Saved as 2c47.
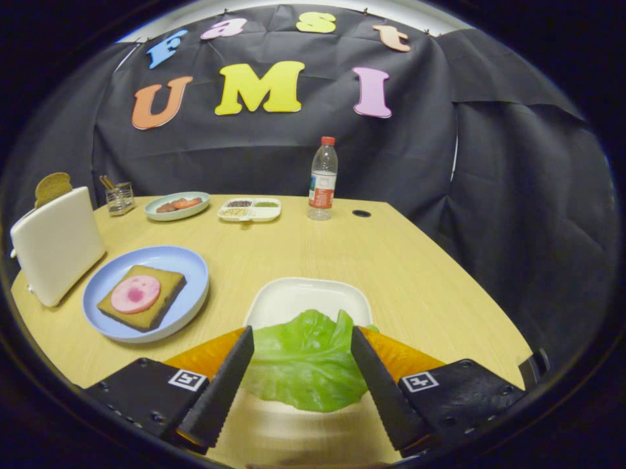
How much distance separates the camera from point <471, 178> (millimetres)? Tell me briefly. Along the camera's viewing axis, point <471, 178> is 661 mm out.
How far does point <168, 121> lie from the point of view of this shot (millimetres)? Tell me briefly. The depth at point <168, 121> is 606 mm.
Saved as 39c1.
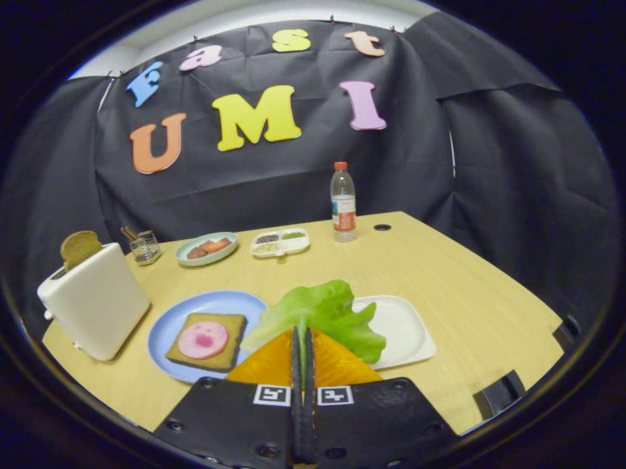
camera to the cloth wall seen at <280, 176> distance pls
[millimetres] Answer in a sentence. The cloth wall seen at <280, 176> is at a depth of 826 mm.
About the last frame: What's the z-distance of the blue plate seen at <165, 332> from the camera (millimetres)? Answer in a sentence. The estimated depth of the blue plate seen at <165, 332> from the camera is 235 mm.
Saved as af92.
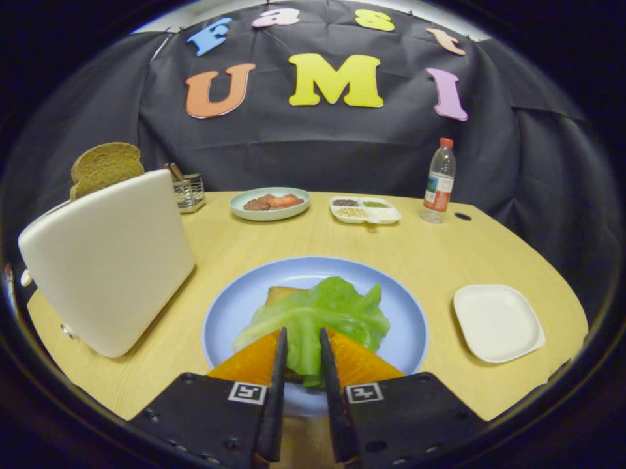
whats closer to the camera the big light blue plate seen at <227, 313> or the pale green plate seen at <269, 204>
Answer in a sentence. From the camera's viewpoint, the closer of the big light blue plate seen at <227, 313> and the pale green plate seen at <269, 204> is the big light blue plate.
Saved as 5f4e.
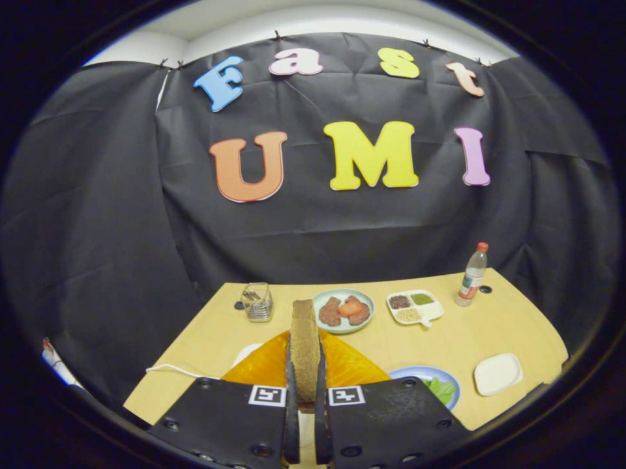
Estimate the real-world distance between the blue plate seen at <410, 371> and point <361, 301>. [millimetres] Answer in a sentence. The distance of the blue plate seen at <410, 371> from point <361, 301> is about 323 mm.
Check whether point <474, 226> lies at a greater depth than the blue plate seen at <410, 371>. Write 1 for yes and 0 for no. 1
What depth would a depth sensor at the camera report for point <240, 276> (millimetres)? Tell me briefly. The z-distance from the camera to point <240, 276> is 859 mm.
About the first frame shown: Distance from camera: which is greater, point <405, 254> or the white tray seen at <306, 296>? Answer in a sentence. Given point <405, 254> and the white tray seen at <306, 296>, the farther one from the lens is point <405, 254>.
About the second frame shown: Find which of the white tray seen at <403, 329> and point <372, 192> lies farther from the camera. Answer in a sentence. For the white tray seen at <403, 329> versus point <372, 192>, the deeper object is point <372, 192>.
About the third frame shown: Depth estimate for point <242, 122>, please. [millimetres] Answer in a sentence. The estimated depth of point <242, 122> from the camera is 659 mm.
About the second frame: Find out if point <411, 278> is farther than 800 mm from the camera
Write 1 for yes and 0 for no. 0
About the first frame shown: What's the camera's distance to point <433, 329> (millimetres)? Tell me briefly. Looking through the camera, point <433, 329> is about 206 mm away.
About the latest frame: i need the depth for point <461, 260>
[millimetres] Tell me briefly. Point <461, 260> sits 826 mm from the camera.
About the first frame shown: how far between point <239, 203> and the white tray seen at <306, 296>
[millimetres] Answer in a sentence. Going straight from point <239, 203> to the white tray seen at <306, 296> covers 421 mm.
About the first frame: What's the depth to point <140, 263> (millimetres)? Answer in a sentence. By my estimate, point <140, 263> is 266 mm from the camera.
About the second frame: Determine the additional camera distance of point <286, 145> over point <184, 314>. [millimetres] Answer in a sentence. Relative to the camera, point <286, 145> is deeper than point <184, 314> by 505 mm.
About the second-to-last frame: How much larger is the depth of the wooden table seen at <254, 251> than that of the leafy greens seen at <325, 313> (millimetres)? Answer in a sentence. Along the viewing axis, the wooden table seen at <254, 251> lies beyond the leafy greens seen at <325, 313> by 189 mm.
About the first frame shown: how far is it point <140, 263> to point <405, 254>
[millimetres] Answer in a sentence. In the real scene, point <140, 263> and point <405, 254> are separated by 507 mm, point to point.
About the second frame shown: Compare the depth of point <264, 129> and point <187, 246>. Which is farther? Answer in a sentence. Of point <264, 129> and point <187, 246>, the more distant from the viewpoint is point <264, 129>.
